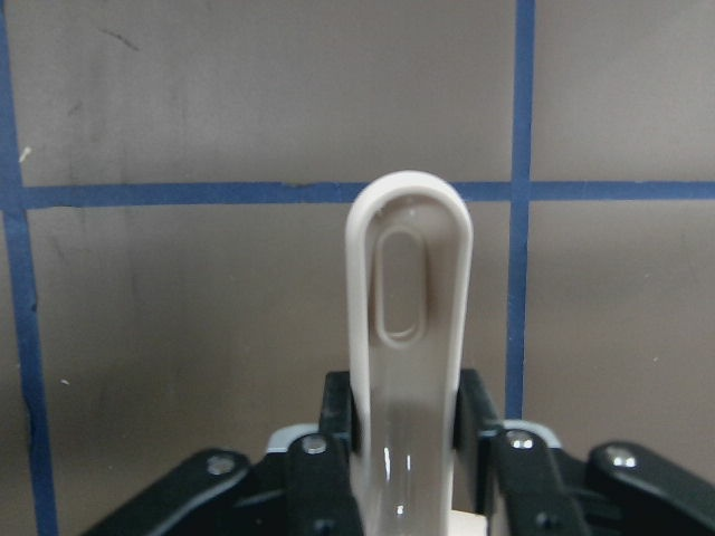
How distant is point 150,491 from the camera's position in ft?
0.306

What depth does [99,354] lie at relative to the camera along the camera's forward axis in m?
0.248

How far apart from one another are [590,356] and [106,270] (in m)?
0.249

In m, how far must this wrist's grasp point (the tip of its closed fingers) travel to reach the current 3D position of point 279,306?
0.112

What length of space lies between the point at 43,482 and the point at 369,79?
250 mm

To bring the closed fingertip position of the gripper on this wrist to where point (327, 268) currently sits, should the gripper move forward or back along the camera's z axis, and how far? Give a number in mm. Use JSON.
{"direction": "forward", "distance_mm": 97}

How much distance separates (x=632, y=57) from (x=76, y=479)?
0.346 metres

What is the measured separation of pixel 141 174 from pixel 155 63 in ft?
0.165

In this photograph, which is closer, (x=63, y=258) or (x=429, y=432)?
(x=429, y=432)

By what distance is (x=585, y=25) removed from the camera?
0.257 m

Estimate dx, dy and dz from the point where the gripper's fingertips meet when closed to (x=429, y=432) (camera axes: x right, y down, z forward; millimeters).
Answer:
(7, 11, -3)

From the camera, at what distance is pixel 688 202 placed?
0.277 metres

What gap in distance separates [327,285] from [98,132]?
0.125 metres

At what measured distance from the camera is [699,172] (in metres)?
0.275

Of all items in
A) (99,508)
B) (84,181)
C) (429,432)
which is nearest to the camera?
(429,432)

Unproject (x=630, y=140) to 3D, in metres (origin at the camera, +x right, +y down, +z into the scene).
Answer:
(0.136, -0.065, 0.268)

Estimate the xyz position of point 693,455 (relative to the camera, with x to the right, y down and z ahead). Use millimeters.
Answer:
(187, 108, 298)

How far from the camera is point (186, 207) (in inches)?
9.60

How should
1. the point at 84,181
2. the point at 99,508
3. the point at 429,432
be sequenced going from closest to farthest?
the point at 429,432, the point at 84,181, the point at 99,508

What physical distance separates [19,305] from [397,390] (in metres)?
0.189

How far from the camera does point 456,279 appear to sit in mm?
149

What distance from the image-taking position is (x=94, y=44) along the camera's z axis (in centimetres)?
23.0

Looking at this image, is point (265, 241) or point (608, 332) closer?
point (265, 241)

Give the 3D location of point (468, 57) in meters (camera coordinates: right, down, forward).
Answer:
(0.049, -0.101, 0.251)

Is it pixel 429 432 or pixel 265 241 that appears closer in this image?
pixel 429 432

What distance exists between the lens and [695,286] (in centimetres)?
28.4

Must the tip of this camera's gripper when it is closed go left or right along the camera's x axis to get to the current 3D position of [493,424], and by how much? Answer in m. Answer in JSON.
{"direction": "right", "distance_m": 0.018}
